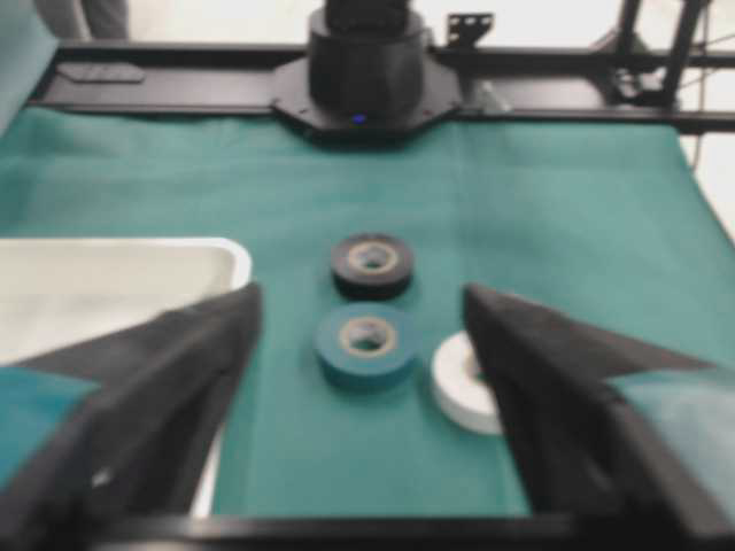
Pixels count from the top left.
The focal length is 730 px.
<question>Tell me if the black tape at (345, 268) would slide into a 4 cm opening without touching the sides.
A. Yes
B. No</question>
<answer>B. No</answer>
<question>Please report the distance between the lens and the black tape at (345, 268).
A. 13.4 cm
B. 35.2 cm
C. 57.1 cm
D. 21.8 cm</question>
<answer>C. 57.1 cm</answer>
